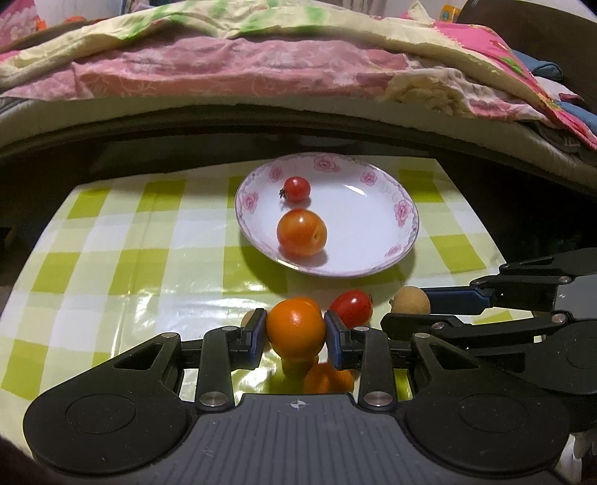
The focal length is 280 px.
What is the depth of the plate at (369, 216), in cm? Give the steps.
Physical span ≈ 17.6 cm
Edges: (235, 200), (418, 229)
Span in the image = √((418 - 235)² + (229 - 200)²) = 185 px
Distance = focal length × physical span / span in the image = 280 × 17.6 / 185 = 26.6 cm
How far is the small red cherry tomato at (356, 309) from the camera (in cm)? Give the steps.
Physical span ≈ 2.9 cm
Edges: (342, 294), (367, 321)
Span in the image = √((367 - 342)² + (321 - 294)²) = 37 px
Distance = focal length × physical span / span in the image = 280 × 2.9 / 37 = 21.9 cm
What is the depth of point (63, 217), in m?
0.265
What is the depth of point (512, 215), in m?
0.431
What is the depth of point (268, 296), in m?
0.231
